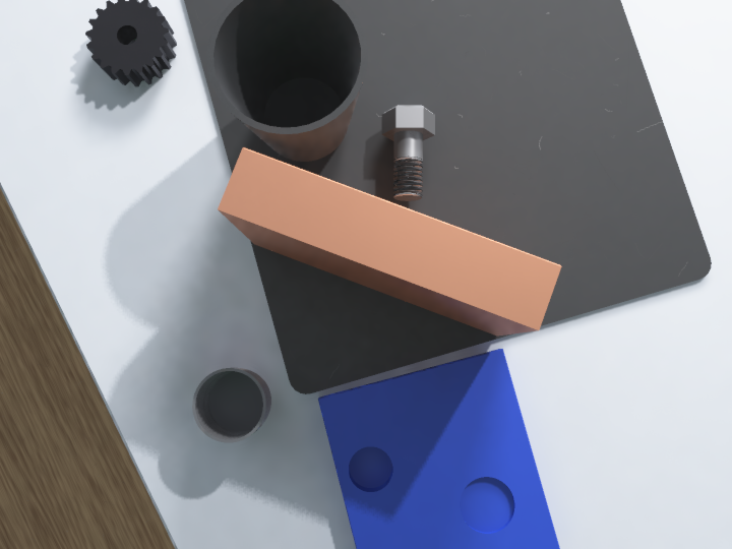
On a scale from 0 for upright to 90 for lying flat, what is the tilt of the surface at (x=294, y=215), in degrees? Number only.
90

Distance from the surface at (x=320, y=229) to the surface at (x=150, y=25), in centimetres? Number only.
18

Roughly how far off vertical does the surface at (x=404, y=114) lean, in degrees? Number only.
90

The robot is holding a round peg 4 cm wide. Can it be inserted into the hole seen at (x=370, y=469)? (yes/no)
no

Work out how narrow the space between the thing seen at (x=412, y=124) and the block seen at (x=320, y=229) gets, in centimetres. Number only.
2

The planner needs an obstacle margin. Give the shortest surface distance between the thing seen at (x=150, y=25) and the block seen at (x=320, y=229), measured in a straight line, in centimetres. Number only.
9

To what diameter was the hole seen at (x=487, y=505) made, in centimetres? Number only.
3

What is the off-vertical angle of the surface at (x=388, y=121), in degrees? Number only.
30

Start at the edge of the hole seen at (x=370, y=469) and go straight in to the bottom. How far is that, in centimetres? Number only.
1

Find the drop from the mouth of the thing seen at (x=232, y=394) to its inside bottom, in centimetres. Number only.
3

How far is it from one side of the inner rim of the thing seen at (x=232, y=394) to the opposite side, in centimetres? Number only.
3

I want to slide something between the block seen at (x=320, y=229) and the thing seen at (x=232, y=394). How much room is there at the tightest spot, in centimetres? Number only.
6

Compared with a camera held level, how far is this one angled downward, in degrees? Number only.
84

